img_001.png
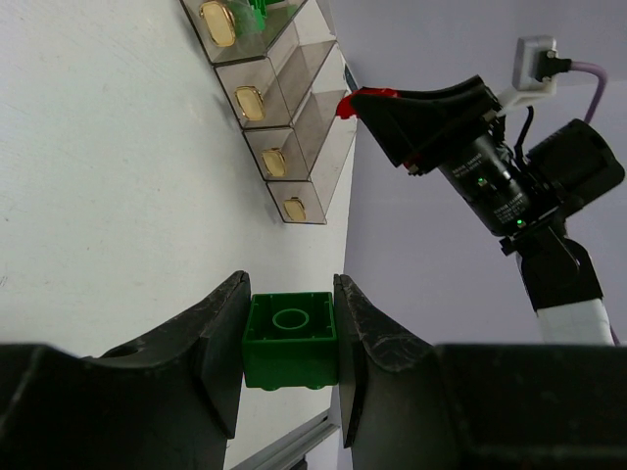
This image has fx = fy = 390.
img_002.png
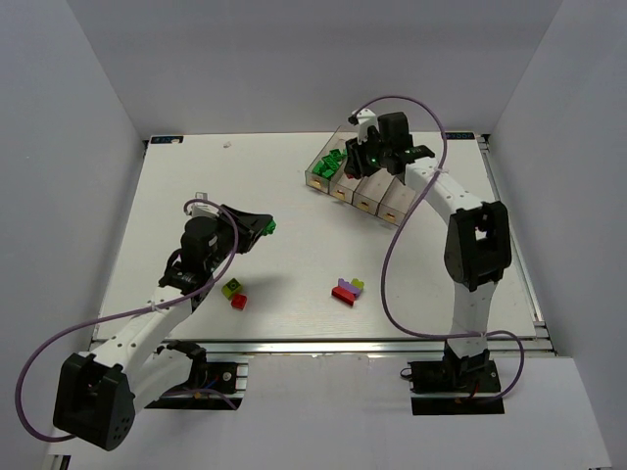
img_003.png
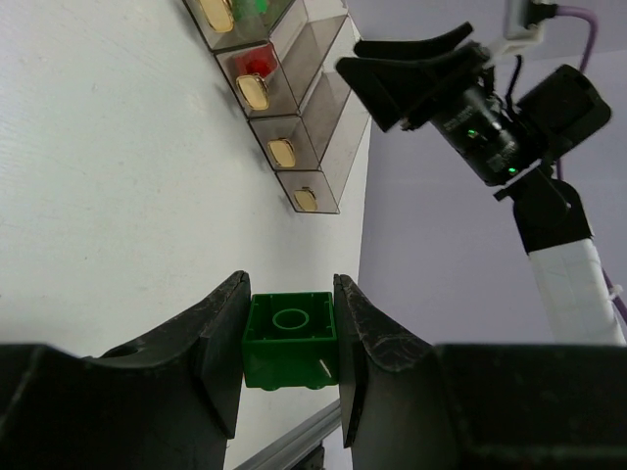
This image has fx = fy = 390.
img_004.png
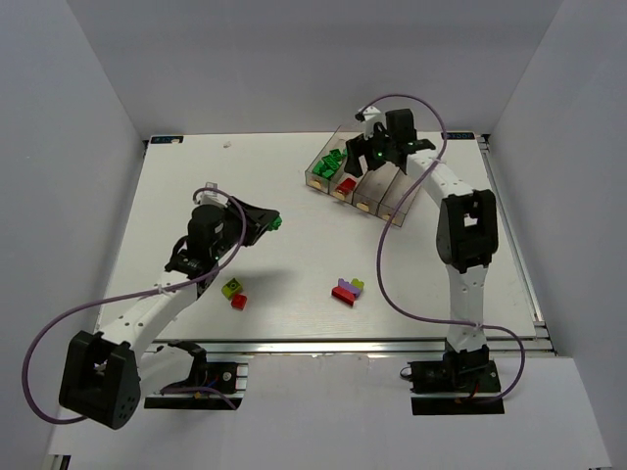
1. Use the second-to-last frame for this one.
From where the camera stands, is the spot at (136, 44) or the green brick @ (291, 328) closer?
the green brick @ (291, 328)
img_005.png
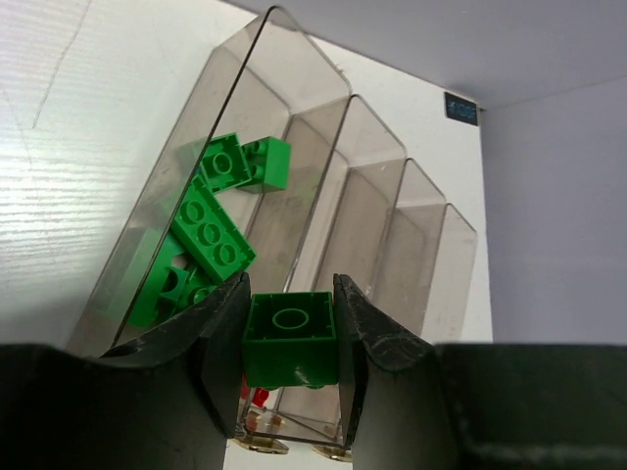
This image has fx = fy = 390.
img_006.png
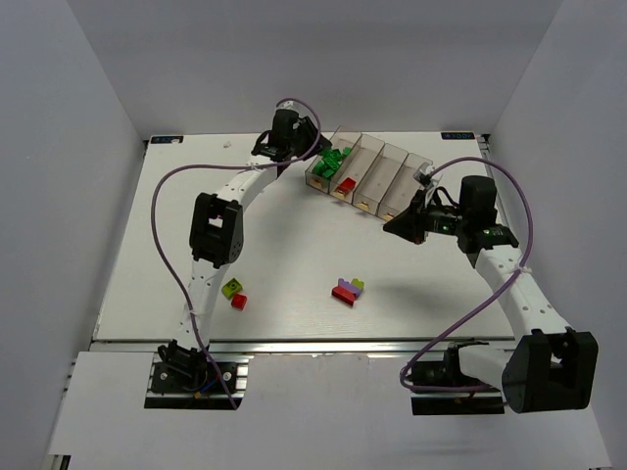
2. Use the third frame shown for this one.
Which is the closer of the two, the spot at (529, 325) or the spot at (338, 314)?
the spot at (338, 314)
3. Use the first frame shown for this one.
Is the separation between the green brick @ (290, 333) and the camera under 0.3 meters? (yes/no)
yes
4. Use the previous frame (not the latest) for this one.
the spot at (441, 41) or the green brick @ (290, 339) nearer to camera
the green brick @ (290, 339)
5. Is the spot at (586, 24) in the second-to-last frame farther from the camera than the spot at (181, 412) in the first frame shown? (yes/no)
yes
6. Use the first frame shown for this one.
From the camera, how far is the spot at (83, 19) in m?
0.267 meters
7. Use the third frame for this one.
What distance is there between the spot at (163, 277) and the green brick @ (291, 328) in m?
0.233 meters
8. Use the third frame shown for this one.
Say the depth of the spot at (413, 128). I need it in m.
0.366 meters
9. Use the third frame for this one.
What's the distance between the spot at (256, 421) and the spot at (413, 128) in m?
0.390 meters
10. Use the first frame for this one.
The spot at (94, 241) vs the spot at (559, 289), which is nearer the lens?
the spot at (94, 241)
